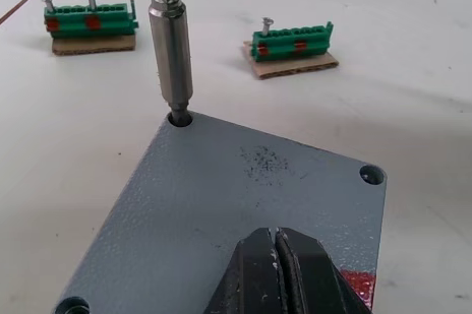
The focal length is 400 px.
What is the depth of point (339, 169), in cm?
12.2
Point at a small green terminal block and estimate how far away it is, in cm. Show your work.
Pixel: (299, 42)
Opposite edges: (291, 29), (293, 57)
Apparent size = √((293 − 291)² + (57 − 29)²) = 28 px
Physical size ≈ 1.5 cm
Distance from the camera = focal length × physical size ÷ apparent size = 400 × 1.5 ÷ 28 = 21.4 cm
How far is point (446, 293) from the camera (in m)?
0.16
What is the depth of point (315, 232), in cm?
10.9
